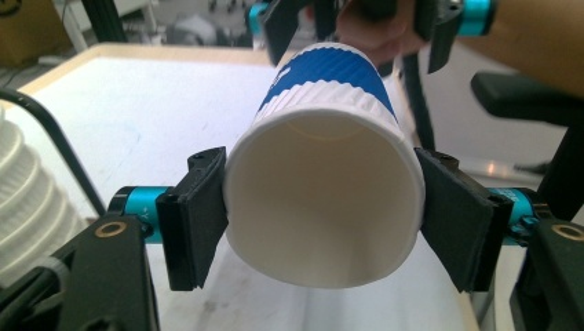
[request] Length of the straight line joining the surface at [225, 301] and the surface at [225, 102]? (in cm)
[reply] 26.5 cm
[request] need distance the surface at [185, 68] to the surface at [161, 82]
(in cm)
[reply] 5.3 cm
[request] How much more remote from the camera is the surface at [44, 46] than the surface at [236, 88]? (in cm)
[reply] 161.3 cm
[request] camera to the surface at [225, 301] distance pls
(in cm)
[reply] 19.9 cm
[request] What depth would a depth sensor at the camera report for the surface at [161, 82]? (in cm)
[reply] 43.9 cm
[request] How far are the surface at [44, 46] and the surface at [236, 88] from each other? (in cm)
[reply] 239.3 cm
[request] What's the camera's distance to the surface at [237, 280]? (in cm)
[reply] 21.0 cm
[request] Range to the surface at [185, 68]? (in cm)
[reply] 47.6 cm
